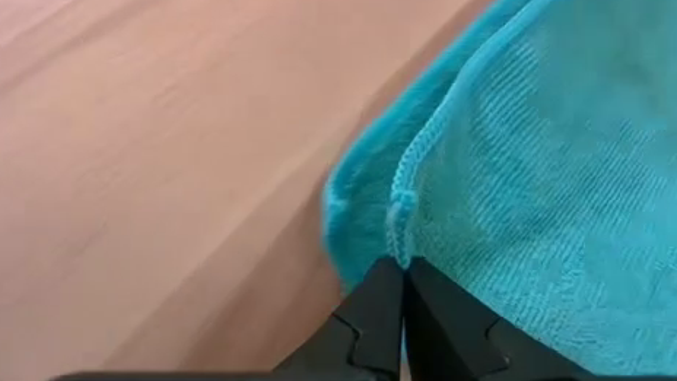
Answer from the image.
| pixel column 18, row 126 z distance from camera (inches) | 5 |
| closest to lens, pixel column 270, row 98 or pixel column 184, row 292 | pixel column 184, row 292 |
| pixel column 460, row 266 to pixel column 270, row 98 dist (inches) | 3 |
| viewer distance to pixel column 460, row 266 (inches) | 5 |
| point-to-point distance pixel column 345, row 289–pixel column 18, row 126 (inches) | 4 |
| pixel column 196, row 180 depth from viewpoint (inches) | 5 |
